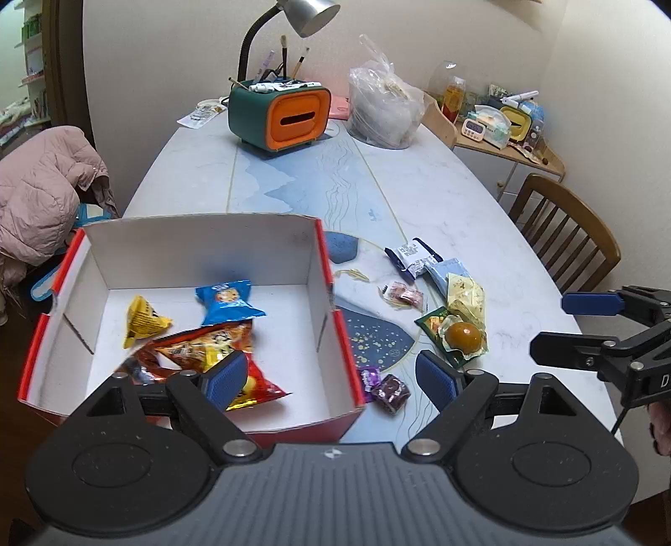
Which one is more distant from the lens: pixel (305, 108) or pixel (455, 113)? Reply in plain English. Of pixel (305, 108) and pixel (455, 113), the more remote from the camera is pixel (455, 113).
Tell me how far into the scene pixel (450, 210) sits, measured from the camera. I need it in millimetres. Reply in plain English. Pixel (450, 210) is at a depth of 603 mm.
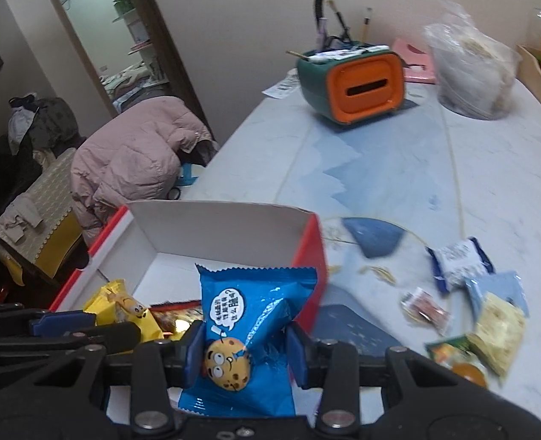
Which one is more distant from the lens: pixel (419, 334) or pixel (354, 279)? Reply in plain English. Of pixel (419, 334) and pixel (354, 279), the more remote from the camera is pixel (354, 279).
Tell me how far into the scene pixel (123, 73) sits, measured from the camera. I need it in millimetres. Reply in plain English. Pixel (123, 73) is at a depth of 3528 mm.
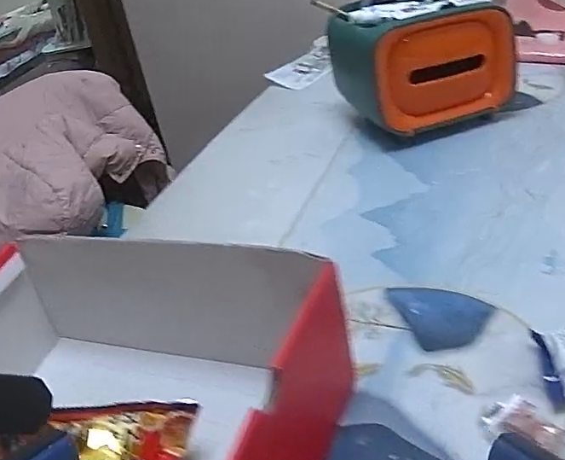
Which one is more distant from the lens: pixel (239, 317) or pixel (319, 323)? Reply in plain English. Of pixel (239, 317) and pixel (319, 323), the more remote from the camera is pixel (239, 317).
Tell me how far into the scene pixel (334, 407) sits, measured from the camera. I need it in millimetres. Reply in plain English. Pixel (334, 407) is at a depth of 400 mm.
